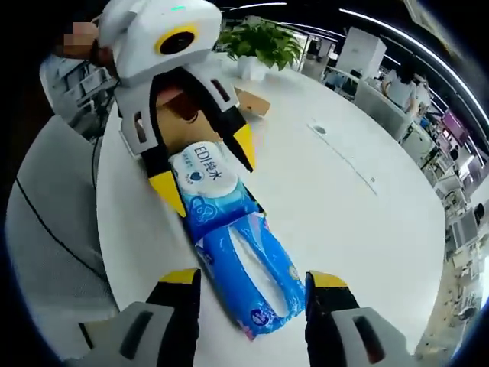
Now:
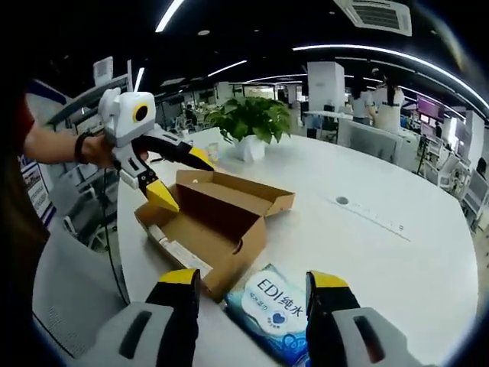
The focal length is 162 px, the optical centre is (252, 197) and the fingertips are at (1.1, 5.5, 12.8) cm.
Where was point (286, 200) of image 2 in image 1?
[259, 104]
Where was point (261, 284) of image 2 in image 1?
[198, 149]
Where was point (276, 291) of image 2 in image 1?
[207, 156]
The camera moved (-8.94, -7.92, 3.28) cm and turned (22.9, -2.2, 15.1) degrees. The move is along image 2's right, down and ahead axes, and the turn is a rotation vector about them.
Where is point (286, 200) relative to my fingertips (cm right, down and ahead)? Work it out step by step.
Same point in image 1: (259, 104)
Lens distortion: too large to triangulate
Depth ≈ 34.9 cm
Right of the camera ≈ 7.6 cm
Down from the camera ≈ 0.8 cm
Offset = (right, down, depth) - fingertips = (7.6, 0.8, 34.9) - (1.1, 5.5, 12.8) = (6.5, -4.7, 22.1) cm
Between the fingers? no
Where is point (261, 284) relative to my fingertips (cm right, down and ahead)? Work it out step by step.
Same point in image 1: (198, 149)
Lens distortion: too large to triangulate
Depth ≈ 20.2 cm
Right of the camera ≈ 1.3 cm
Down from the camera ≈ 12.3 cm
Offset = (right, down, depth) - fingertips = (1.3, 12.3, 20.2) - (1.1, 5.5, 12.8) = (0.2, 6.8, 7.4) cm
Between the fingers? no
